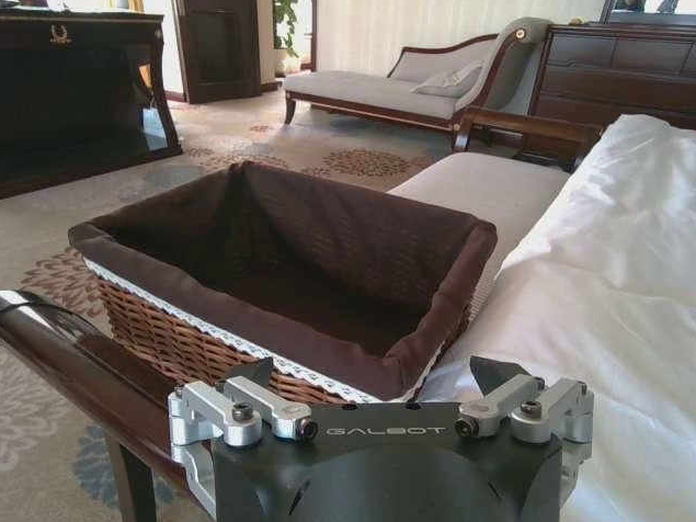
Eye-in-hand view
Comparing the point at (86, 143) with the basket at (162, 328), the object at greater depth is the point at (86, 143).
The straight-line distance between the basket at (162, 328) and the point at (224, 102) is 12.9 ft.
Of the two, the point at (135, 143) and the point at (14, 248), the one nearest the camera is the point at (14, 248).
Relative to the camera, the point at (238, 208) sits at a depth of 2.2 ft.
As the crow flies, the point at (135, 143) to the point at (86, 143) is 0.9 ft.
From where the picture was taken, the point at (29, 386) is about 3.5 ft away.
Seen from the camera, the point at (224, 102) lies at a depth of 13.0 ft.
